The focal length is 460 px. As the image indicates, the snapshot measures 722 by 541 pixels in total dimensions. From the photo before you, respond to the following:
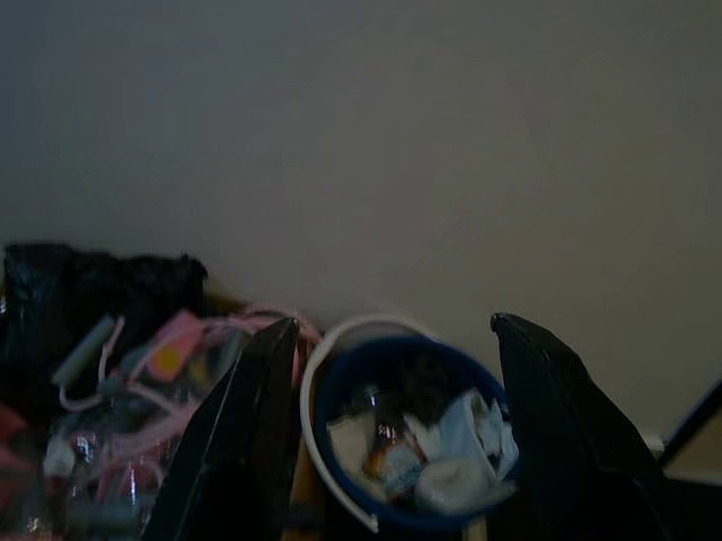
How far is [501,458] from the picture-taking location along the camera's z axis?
65.7 centimetres

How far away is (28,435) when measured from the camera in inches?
23.91

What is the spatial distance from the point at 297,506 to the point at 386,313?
34.5cm

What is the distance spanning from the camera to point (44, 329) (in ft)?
2.194

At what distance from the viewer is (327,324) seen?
0.837 m

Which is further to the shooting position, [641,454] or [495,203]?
[495,203]

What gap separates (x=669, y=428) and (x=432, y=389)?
0.522 metres

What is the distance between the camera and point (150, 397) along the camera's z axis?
0.586 metres

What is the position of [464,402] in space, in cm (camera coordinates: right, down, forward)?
(15.9, 21.7, 71.3)

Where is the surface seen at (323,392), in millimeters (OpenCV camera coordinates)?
(-60, 200, 709)

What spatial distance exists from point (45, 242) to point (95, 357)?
22.8 cm

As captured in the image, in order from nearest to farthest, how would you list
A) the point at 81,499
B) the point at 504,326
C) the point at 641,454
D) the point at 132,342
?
the point at 641,454, the point at 504,326, the point at 81,499, the point at 132,342

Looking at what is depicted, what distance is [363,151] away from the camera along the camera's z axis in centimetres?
60.9

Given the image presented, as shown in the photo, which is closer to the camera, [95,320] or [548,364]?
[548,364]

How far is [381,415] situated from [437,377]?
10.9cm

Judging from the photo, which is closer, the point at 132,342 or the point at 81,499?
the point at 81,499

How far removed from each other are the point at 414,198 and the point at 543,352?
0.570 metres

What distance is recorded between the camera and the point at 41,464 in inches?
22.55

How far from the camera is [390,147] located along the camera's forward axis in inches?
23.63

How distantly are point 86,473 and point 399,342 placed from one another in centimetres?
47.6

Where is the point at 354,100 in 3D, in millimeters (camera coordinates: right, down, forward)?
(-9, -201, 568)

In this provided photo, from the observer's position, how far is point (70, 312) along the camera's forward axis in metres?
0.685

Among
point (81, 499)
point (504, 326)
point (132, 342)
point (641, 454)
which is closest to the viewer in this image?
point (641, 454)
